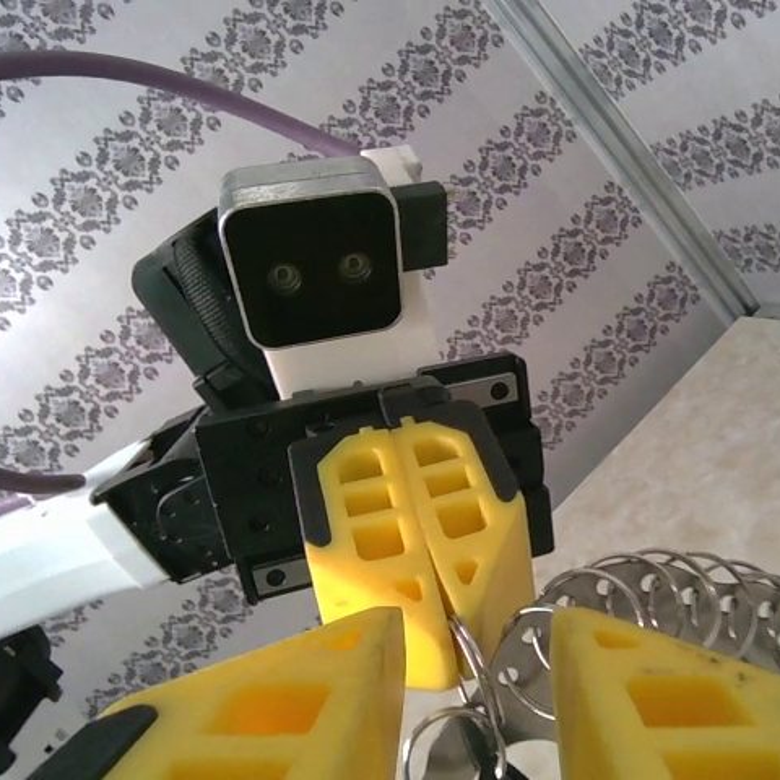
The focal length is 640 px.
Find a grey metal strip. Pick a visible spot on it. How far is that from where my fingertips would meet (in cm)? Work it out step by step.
Where the fingertips would meet: at (479, 638), depth ≈ 9.3 cm
Grey metal strip: at (527, 23), depth ≈ 70.9 cm
Ahead = object depth - fingertip depth = 70.9 - 9.3 = 61.6 cm
Right of the fingertips ≈ 5.8 cm
Down from the fingertips ≈ -45.3 cm
Straight-line distance = sqrt(ahead^2 + right^2 + down^2) = sqrt(61.6^2 + 5.8^2 + (-45.3)^2) = 76.7 cm
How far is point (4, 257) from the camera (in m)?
0.637
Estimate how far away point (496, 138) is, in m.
0.745
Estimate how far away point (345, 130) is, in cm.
70.1
